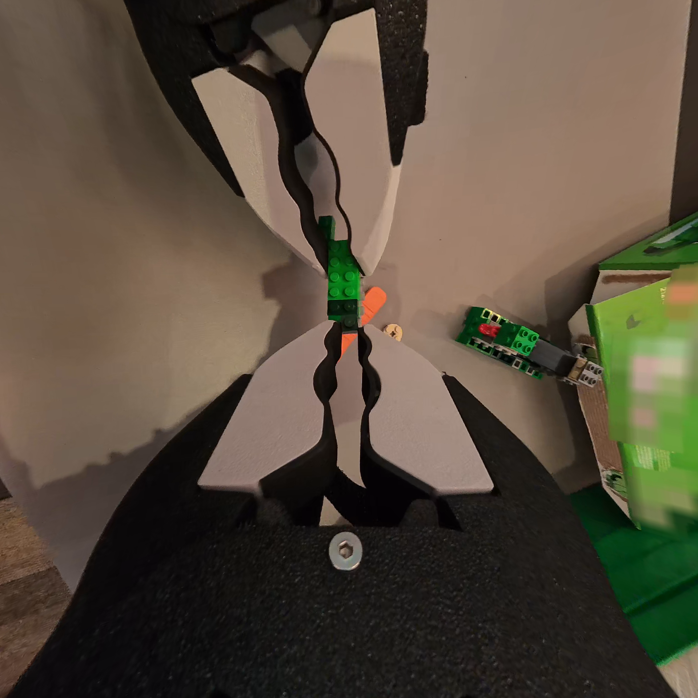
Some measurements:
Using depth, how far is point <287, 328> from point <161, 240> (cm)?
9.5cm
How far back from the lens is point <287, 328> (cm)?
21.4cm
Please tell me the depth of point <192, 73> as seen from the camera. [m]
0.101m
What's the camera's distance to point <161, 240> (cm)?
18.4cm
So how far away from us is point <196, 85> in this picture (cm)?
10.3cm
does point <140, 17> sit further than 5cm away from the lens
Yes
